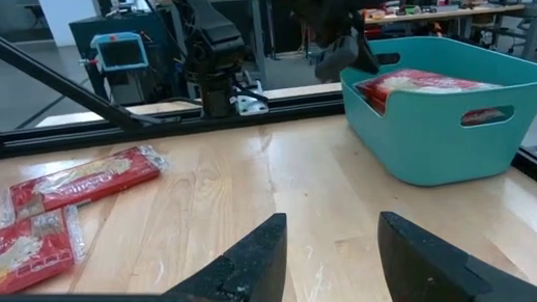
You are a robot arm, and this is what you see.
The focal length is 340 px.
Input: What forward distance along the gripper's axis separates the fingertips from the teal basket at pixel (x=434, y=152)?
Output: 23.9 centimeters
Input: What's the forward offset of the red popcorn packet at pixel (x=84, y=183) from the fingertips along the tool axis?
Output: 28.2 centimeters
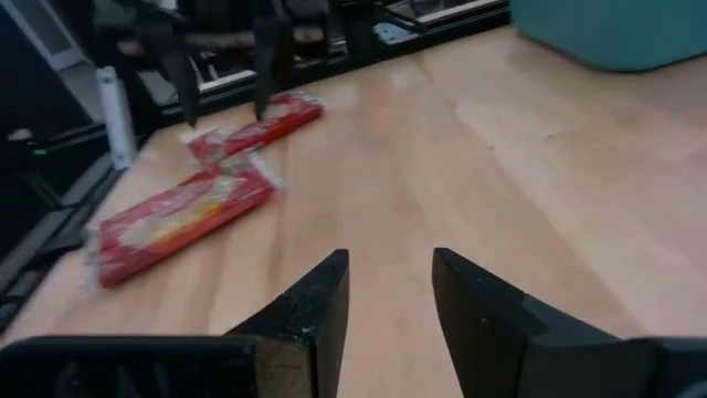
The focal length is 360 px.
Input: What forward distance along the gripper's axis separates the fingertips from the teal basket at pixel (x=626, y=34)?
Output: 25.4 centimeters
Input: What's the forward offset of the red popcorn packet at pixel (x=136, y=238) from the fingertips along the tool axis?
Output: 18.8 centimeters
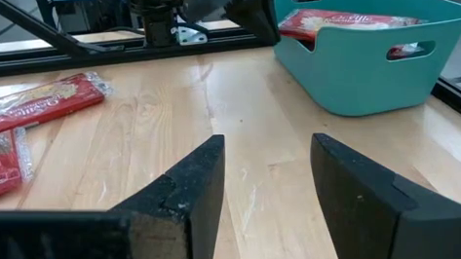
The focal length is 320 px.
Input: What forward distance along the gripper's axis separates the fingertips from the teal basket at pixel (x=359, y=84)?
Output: 23.9 centimeters
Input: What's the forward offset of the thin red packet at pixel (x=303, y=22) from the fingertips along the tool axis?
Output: 35.9 centimeters
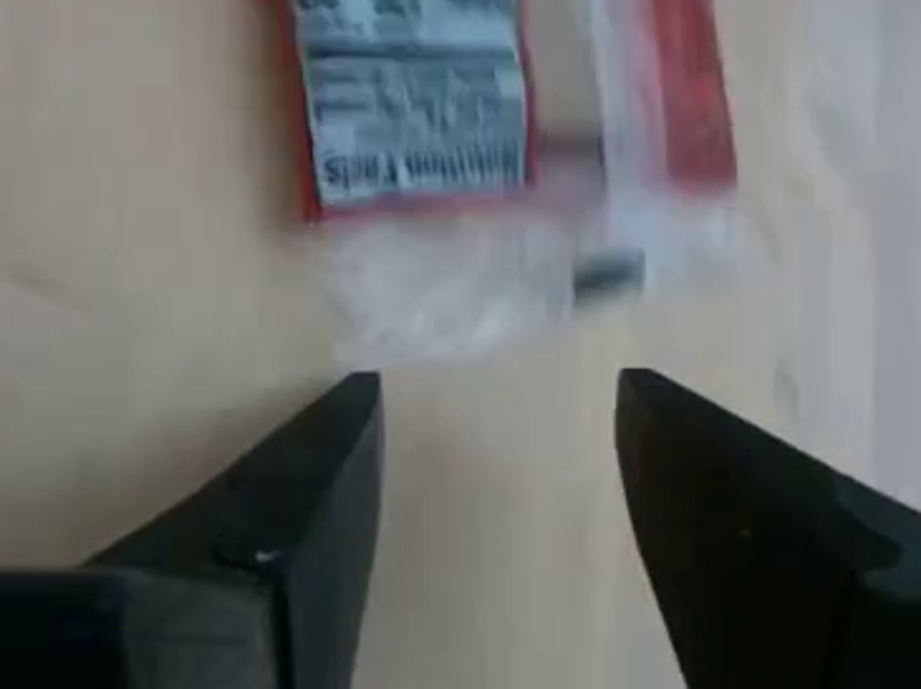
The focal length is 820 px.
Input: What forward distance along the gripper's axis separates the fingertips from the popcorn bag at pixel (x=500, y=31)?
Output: 3.8 centimeters
